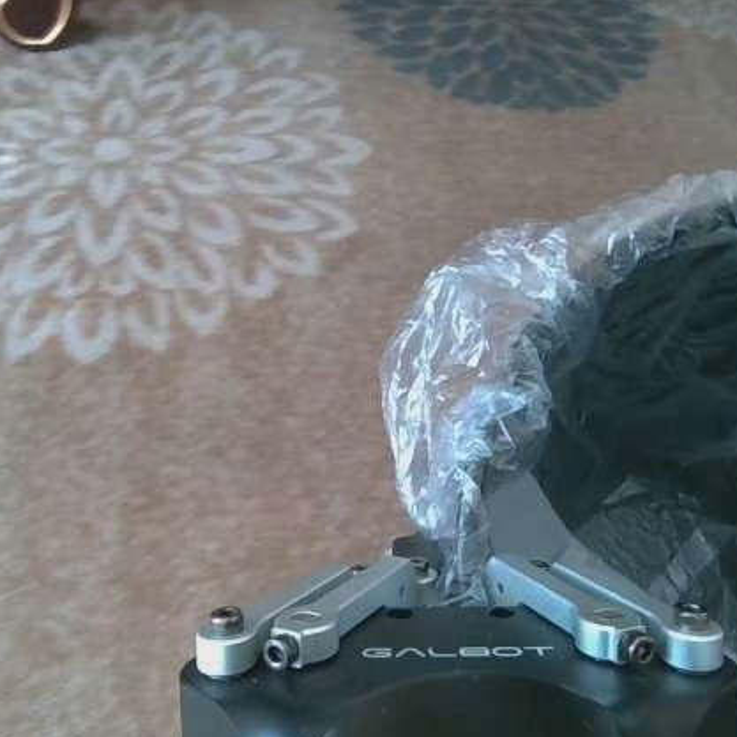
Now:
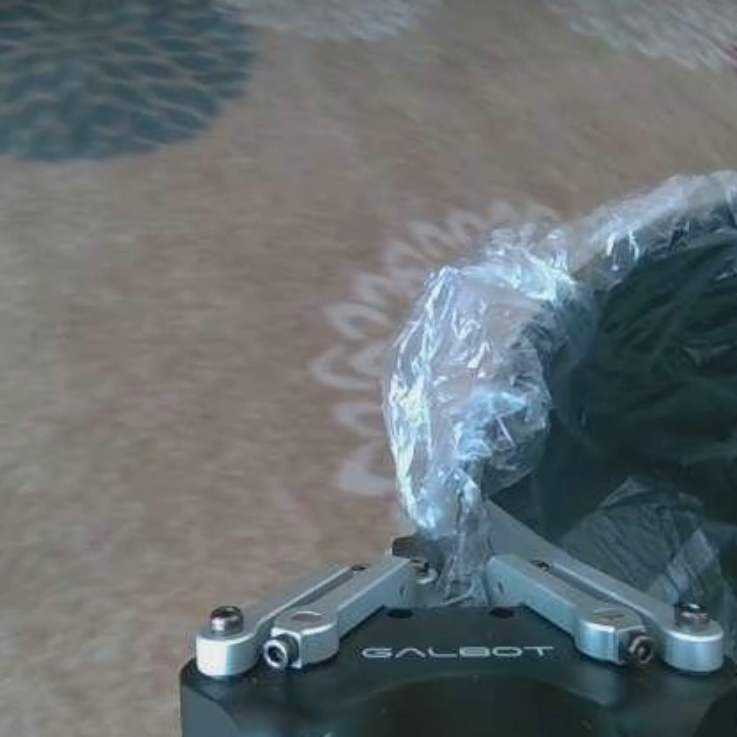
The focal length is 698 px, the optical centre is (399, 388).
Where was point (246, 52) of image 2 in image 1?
[649, 39]
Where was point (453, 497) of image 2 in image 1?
moved
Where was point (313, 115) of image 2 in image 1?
[706, 108]
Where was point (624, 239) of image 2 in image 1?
moved
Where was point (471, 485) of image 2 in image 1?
moved
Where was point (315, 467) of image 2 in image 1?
hidden
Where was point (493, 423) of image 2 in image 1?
moved
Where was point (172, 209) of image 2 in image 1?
[573, 165]
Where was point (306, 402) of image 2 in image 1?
hidden
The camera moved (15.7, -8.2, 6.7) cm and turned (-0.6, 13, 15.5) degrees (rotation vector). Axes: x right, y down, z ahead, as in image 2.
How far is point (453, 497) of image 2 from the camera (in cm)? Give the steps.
Match in image 1: it moved, so can't triangulate
Estimated depth ≈ 16.4 cm
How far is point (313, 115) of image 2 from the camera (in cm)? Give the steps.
Match in image 1: (706, 108)
Lens distortion: small
With the camera's turn undone = (706, 108) rotated by (0.6, -13, -15.5) degrees = (454, 68)
Parallax in x = 454 - 313 = 141 px
Pixels from centre = 454 - 399 = 55 px
Depth = (focal length · move right - pixels from centre · move ahead) / parallax = (698 · 15.7 - 55 · 6.7) / 141 = (10958.6 - 368.5) / 141 = 10590.1 / 141 = 75.1 cm
